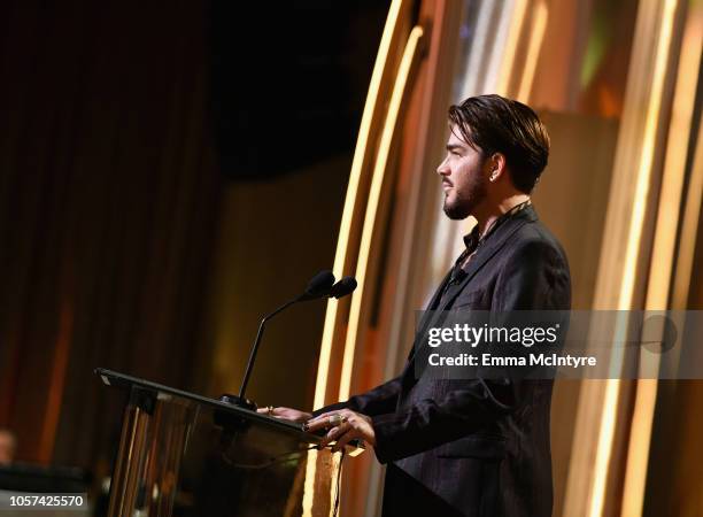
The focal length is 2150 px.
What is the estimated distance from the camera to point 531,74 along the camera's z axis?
5961 mm

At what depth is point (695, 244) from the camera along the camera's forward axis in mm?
4598

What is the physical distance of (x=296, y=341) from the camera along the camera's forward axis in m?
10.7

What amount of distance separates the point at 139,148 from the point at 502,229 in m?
8.13

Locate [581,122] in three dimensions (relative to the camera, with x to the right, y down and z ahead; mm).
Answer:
(586, -346, 5465)

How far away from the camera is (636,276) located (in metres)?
4.80

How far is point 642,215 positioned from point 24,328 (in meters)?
7.52

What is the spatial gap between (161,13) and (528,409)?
864 centimetres

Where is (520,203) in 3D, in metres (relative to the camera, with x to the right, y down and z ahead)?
(0.33, -0.11, 4.19)

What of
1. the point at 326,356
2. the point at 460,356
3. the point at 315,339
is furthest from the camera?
the point at 315,339

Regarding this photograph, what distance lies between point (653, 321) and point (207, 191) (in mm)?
7396

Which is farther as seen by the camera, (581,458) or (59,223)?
(59,223)

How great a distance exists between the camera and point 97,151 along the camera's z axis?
39.7 ft

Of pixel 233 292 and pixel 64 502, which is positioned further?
pixel 233 292

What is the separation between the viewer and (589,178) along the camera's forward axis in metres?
5.34

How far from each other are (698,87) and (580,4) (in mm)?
993

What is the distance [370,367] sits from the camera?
24.7 ft

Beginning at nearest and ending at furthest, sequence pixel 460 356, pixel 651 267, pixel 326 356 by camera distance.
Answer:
pixel 460 356 < pixel 651 267 < pixel 326 356

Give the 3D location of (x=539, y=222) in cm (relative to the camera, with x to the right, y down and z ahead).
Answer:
(36, -7, 409)

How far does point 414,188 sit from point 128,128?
5189 millimetres

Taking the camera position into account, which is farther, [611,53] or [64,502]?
[611,53]

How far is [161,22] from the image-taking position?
12.2m

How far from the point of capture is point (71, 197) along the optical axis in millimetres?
12055
